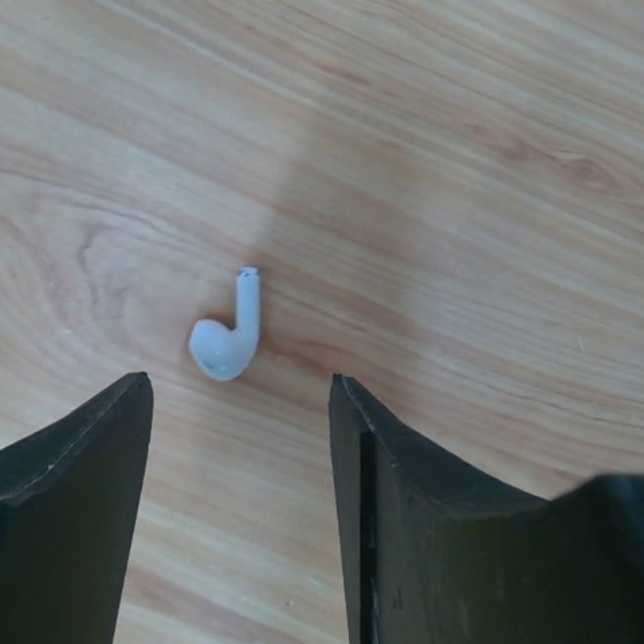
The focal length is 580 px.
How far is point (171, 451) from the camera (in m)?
0.180
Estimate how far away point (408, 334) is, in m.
0.162
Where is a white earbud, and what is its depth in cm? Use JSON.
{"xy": [224, 348], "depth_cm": 16.5}
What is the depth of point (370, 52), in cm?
14.3
